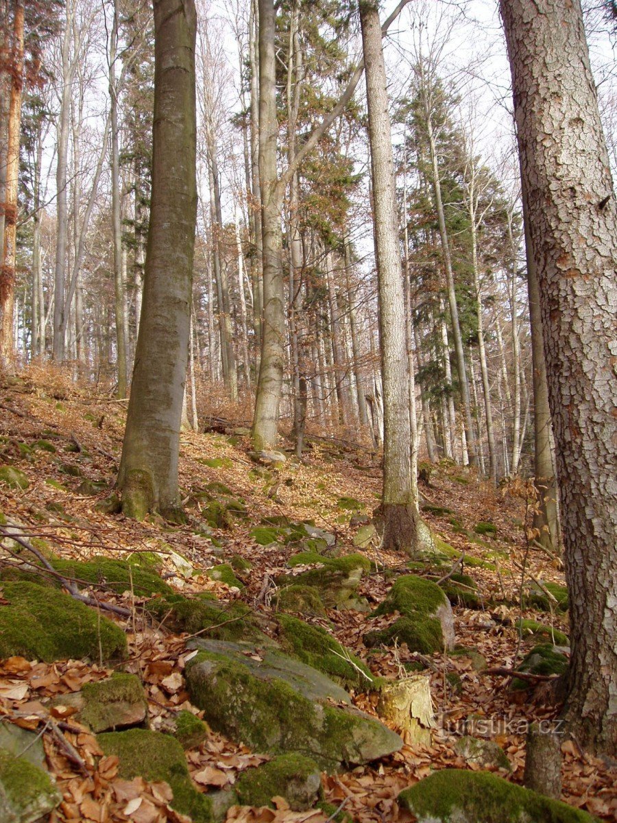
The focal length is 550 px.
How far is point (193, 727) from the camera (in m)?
2.705
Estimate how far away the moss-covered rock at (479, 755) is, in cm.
320.7
